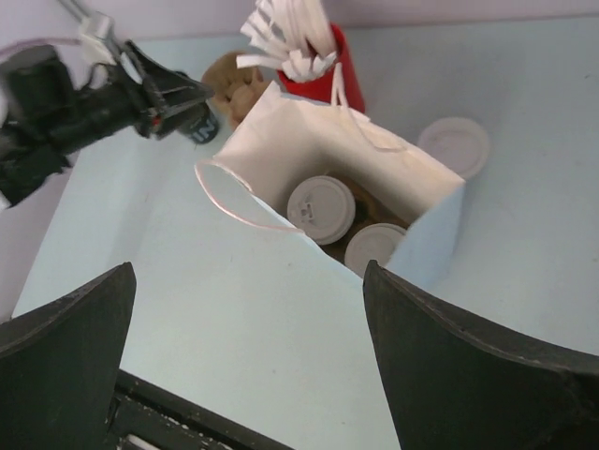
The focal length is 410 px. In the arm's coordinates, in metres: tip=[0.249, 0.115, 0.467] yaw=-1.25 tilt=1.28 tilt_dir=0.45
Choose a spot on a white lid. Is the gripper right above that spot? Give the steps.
White lid: pixel (322, 206)
Spot straight below the gripper: (386, 348)
Offset right in the image ~ -0.049 m
Offset up in the image ~ 0.171 m
Image right, in the arm's axes = (cos(yaw), sin(yaw)) = (cos(-1.25), sin(-1.25)) = (0.315, -0.949)
Image up, in the arm's axes = (-sin(yaw), cos(yaw)) = (0.949, 0.315)
Move = offset right * image right + offset up * image up = -0.049 * (0.315, -0.949) + 0.171 * (0.949, 0.315) = (0.147, 0.100) m
Goal = tip + move = (0.249, 0.115) + (0.147, 0.100) = (0.396, 0.215) m
Distance to move = sqrt(0.147**2 + 0.100**2) = 0.178 m
Lined up (within 0.02 m)? 0.178 >= 0.02, so no
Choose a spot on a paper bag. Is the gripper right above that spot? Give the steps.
Paper bag: pixel (299, 138)
Spot straight below the gripper: (386, 348)
Offset right in the image ~ -0.057 m
Offset up in the image ~ 0.240 m
Image right, in the arm's axes = (cos(yaw), sin(yaw)) = (cos(-1.25), sin(-1.25)) = (0.315, -0.949)
Image up, in the arm's axes = (-sin(yaw), cos(yaw)) = (0.949, 0.315)
Move = offset right * image right + offset up * image up = -0.057 * (0.315, -0.949) + 0.240 * (0.949, 0.315) = (0.210, 0.130) m
Goal = tip + move = (0.249, 0.115) + (0.210, 0.130) = (0.459, 0.245) m
Distance to move = sqrt(0.210**2 + 0.130**2) = 0.247 m
Lined up (within 0.02 m)? 0.247 >= 0.02, so no
